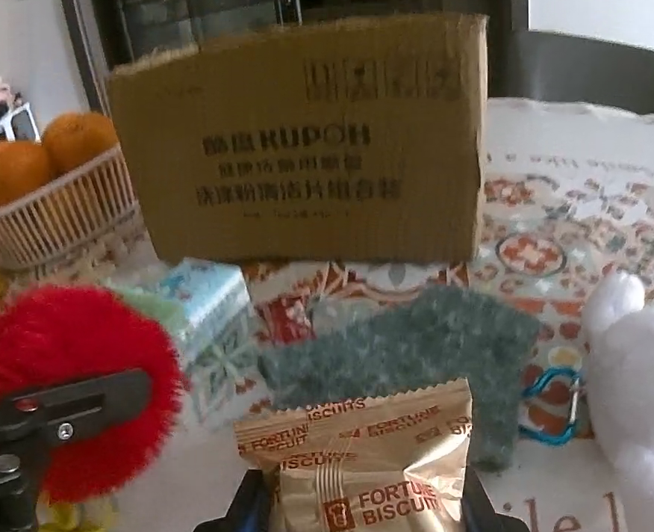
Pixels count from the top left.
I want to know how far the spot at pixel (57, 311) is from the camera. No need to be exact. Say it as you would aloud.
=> twelve centimetres
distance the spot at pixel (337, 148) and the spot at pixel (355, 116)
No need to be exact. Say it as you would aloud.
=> two centimetres
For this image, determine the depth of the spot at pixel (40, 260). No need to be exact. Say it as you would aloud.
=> forty centimetres
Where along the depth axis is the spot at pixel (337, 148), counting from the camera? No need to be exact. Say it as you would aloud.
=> twenty-six centimetres
